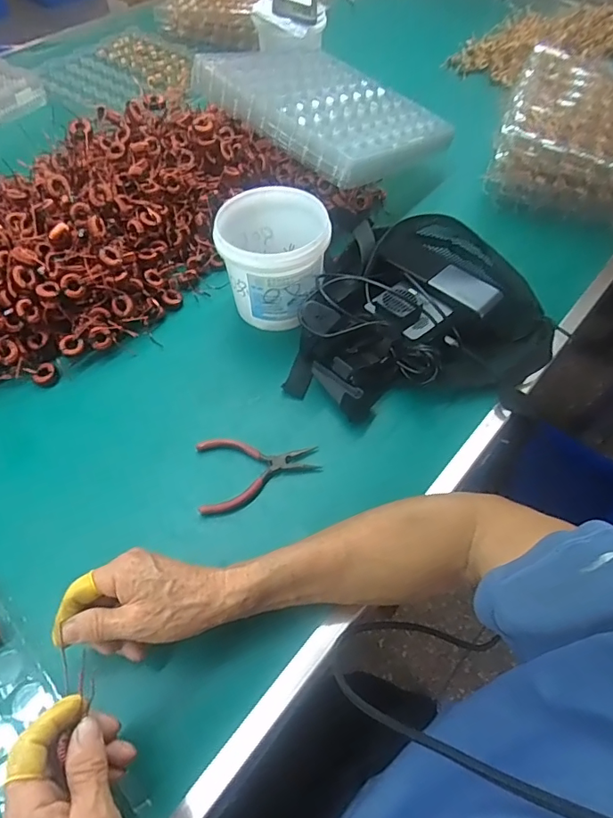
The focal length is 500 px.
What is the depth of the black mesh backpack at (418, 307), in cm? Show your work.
Opposite edges: (301, 327), (556, 327)
Actual span across the view ≈ 29.6 cm
Span in pixels = 556 - 301 = 255 px
Distance from the camera = focal length · actual span / span in pixels = 500 · 29.6 / 255 = 58.0 cm
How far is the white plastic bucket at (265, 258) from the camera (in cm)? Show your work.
Opposite edges: (271, 186), (272, 332)
Actual span across the view ≈ 17.5 cm
Span in pixels = √((272 - 271)² + (332 - 186)²) = 146 px
Distance from the camera = focal length · actual span / span in pixels = 500 · 17.5 / 146 = 59.9 cm
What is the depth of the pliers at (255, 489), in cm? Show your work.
Opposite edges: (197, 452), (317, 447)
Actual span across the view ≈ 12.1 cm
Span in pixels = √((317 - 197)² + (452 - 447)²) = 120 px
Distance from the camera = focal length · actual span / span in pixels = 500 · 12.1 / 120 = 50.4 cm
